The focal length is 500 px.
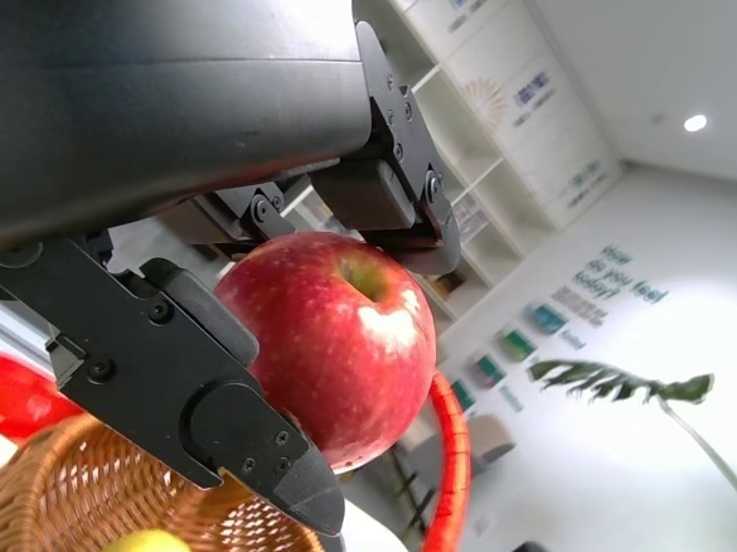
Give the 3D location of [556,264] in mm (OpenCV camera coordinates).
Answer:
(1387, -89, 3688)

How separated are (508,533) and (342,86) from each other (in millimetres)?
3021

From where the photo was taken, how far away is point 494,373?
342.9 cm

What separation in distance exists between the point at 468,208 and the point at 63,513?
389.7 centimetres

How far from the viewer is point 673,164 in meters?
3.34

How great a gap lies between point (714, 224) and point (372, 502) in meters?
2.59

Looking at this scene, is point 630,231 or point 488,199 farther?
point 488,199

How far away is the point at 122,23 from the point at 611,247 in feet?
12.38

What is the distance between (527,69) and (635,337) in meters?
1.90

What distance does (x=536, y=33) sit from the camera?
3.32 metres

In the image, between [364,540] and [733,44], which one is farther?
[733,44]

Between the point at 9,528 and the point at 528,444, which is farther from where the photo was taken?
the point at 528,444

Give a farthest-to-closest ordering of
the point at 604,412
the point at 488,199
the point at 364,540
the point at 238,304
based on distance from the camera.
the point at 488,199
the point at 604,412
the point at 364,540
the point at 238,304

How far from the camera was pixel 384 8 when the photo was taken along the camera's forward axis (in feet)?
10.48

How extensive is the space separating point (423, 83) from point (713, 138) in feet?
5.99

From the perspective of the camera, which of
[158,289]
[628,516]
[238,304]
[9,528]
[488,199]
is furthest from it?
[488,199]

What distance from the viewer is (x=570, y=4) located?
2.98 metres

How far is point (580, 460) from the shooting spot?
8.637 ft

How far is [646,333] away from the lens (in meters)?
2.84

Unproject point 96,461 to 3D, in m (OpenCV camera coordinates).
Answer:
(-0.132, 0.090, 0.239)

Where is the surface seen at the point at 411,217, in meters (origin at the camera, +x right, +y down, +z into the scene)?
(0.011, -0.016, 0.134)

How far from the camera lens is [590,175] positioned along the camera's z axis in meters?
3.79

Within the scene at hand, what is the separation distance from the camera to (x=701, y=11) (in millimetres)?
2371
